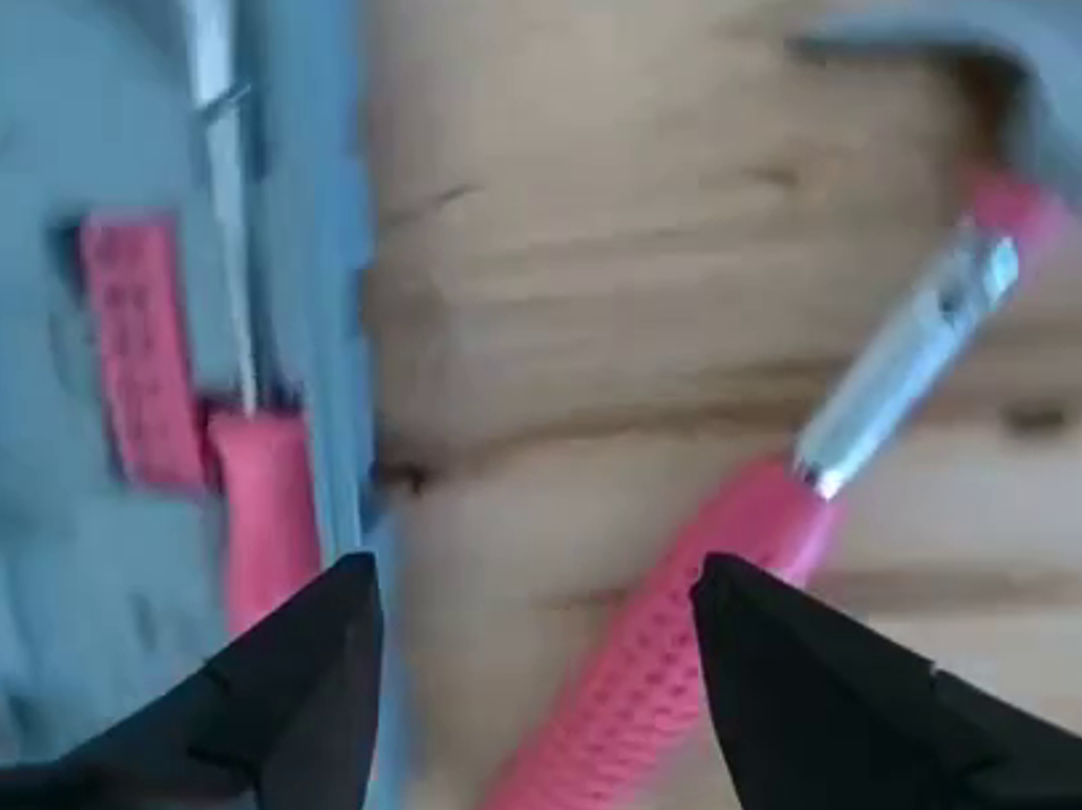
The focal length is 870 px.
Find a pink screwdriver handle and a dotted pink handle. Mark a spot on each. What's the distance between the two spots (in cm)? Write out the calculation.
Pink screwdriver handle: pixel (257, 440), depth ≈ 15.6 cm
Dotted pink handle: pixel (630, 707), depth ≈ 16.2 cm
Offset across the image ≈ 8.4 cm
Depth offset = 16.2 - 15.6 = 0.6 cm
Distance = sqrt(offset across the image^2 + depth offset^2) = sqrt(8.4^2 + 0.6^2) = 8.4 cm
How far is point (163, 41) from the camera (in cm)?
14.2
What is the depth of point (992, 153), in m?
0.127
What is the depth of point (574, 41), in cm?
14.0
